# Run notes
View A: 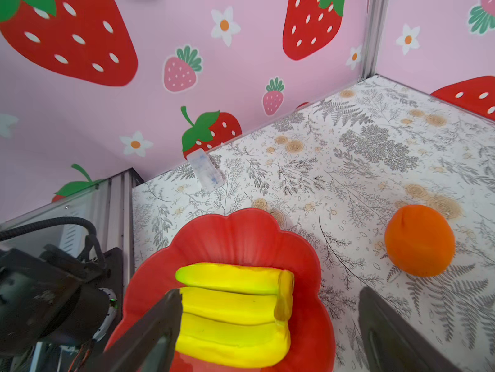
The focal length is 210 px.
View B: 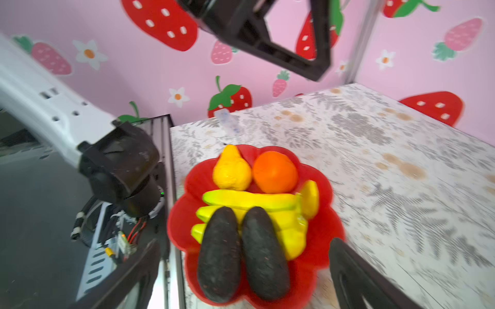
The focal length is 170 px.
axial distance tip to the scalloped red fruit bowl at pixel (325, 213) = 123 mm
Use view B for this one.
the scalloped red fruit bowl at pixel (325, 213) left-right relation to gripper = Right
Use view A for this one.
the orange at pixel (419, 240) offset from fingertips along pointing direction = 119 mm
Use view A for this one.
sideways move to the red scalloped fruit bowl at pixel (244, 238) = 36 mm to the left
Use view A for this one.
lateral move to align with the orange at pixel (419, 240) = 171 mm to the right
